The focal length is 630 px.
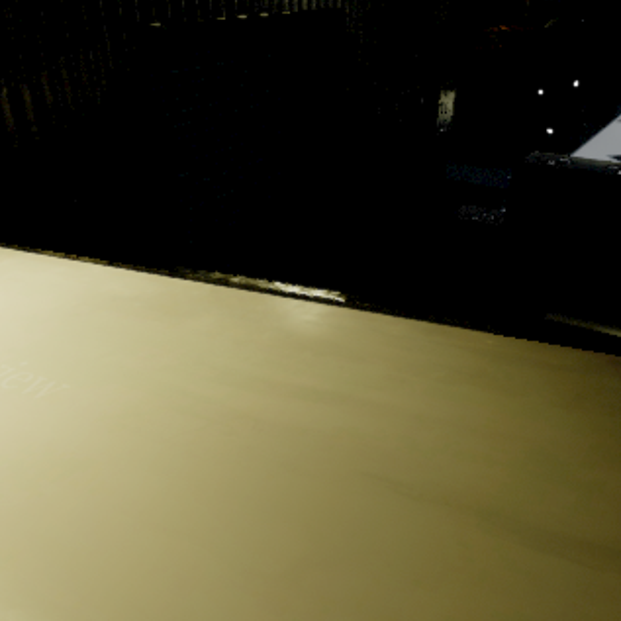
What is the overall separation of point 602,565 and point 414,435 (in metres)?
0.50

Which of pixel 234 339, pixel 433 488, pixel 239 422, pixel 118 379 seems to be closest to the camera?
pixel 433 488

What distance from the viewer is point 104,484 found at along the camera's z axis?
52.0 inches

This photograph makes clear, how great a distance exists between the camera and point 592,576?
3.22ft

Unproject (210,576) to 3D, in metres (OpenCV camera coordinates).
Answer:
(-0.18, 0.48, 1.05)

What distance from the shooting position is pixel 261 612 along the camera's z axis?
97 centimetres

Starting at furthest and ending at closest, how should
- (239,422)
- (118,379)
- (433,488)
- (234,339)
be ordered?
(234,339)
(118,379)
(239,422)
(433,488)

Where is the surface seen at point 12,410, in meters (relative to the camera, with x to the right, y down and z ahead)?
(-0.79, 0.28, 1.65)

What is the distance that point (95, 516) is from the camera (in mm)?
1226

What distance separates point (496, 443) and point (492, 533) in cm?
29

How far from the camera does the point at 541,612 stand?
92 centimetres

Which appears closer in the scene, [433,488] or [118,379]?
[433,488]

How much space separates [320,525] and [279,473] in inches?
7.7

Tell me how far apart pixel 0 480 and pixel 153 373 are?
53 cm

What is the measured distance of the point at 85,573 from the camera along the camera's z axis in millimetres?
1080

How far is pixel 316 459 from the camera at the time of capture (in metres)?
1.35

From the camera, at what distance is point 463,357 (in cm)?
173

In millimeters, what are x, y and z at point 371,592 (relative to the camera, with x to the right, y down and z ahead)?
(103, 478, 986)

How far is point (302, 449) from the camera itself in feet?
4.54

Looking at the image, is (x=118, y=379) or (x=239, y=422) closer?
(x=239, y=422)

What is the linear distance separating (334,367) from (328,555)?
72 cm

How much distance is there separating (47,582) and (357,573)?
1.84 ft
